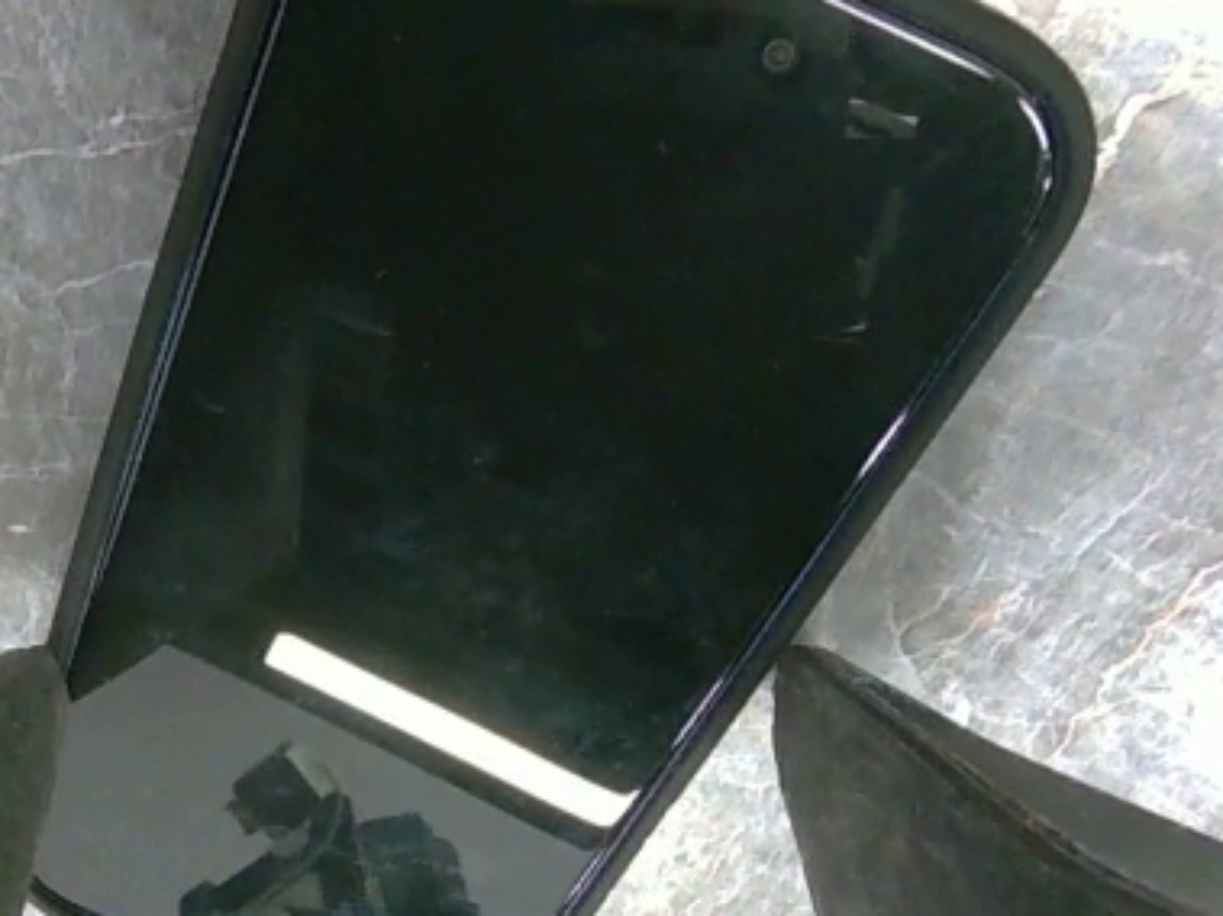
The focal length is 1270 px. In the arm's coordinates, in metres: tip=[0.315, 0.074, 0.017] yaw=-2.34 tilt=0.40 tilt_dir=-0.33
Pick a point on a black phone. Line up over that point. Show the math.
Black phone: at (614, 214)
Spot straight below the gripper: (417, 668)
Error right in the picture ≈ 0.020 m
Error up in the picture ≈ 0.056 m
Picture right, in the arm's axes = (cos(yaw), sin(yaw)) = (cos(-2.34), sin(-2.34)) = (-0.696, -0.718)
Picture up, in the arm's axes = (-sin(yaw), cos(yaw)) = (0.718, -0.696)
Move = error right · picture right + error up · picture up = 0.020 · (-0.696, -0.718) + 0.056 · (0.718, -0.696) = (0.026, -0.053) m
Target = tip + move = (0.315, 0.074) + (0.026, -0.053) = (0.341, 0.021) m
Distance to move = √(0.026² + (-0.053)²) = 0.059 m
Lined up before the move (within 0.02 m)? 0.059 ≥ 0.02, so no
